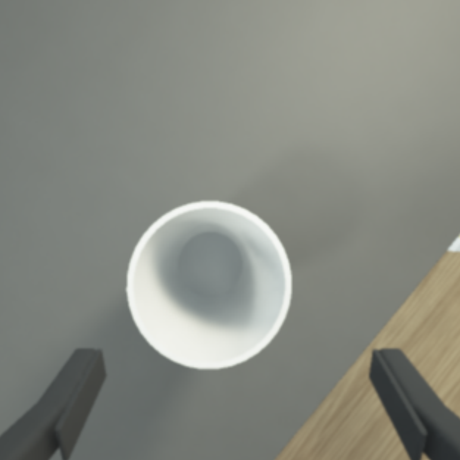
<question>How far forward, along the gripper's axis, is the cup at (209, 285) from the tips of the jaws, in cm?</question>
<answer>13.8 cm in the pointing direction.</answer>
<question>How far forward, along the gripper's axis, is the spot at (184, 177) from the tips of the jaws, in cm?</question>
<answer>17.7 cm in the pointing direction.</answer>
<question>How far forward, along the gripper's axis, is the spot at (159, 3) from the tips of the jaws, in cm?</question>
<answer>24.1 cm in the pointing direction.</answer>
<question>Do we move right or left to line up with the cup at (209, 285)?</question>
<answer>Left!</answer>
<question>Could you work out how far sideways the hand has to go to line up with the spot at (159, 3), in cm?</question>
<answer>Roughly 7.1 cm to the left.</answer>
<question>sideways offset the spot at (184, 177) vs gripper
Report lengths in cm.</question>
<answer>Estimate: 4.4 cm to the left.</answer>
